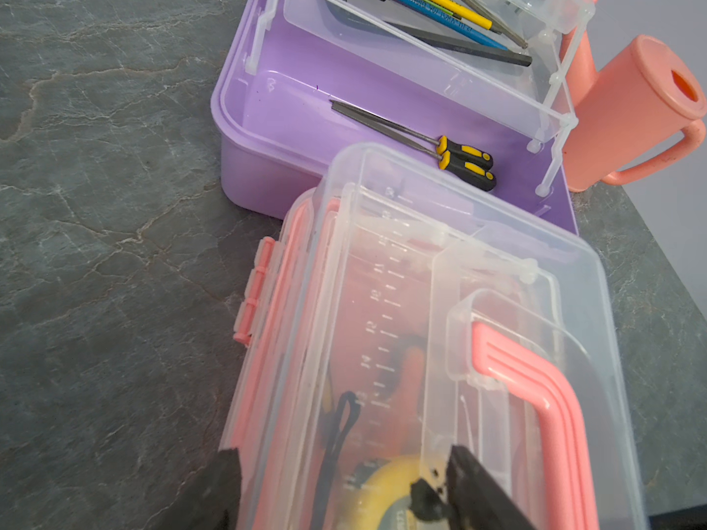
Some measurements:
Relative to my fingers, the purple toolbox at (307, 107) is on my left.
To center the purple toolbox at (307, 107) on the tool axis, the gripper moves 2.3 cm to the left and 8.4 cm up.
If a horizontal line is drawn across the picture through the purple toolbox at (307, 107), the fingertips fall below it.
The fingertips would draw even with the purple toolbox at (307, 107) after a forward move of 26.8 cm.
